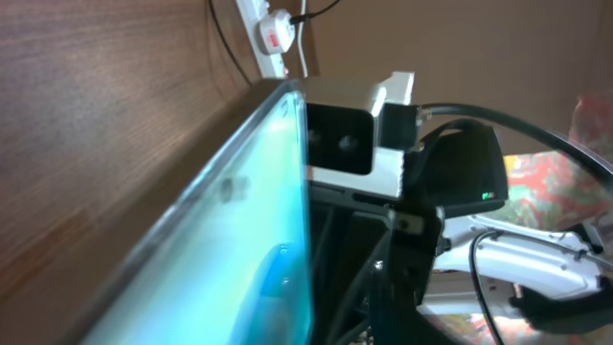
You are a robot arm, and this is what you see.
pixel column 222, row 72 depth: 0.37 m.
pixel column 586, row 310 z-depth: 0.34 m.
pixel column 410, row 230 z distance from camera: 0.17 m.
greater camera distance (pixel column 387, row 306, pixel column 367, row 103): Pixel column 367, row 103.
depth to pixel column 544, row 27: 0.71 m.
